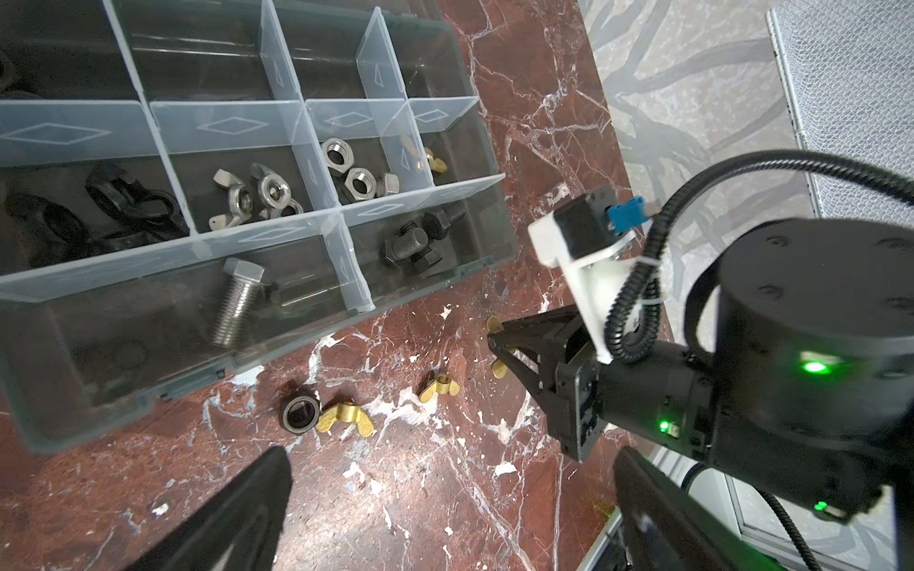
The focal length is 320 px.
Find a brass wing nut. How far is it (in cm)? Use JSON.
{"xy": [347, 413], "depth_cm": 22.9}
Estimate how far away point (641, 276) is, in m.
0.152
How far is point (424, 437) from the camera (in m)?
0.273
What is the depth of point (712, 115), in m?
0.460
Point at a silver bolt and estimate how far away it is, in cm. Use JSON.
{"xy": [249, 274], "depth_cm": 19.4}
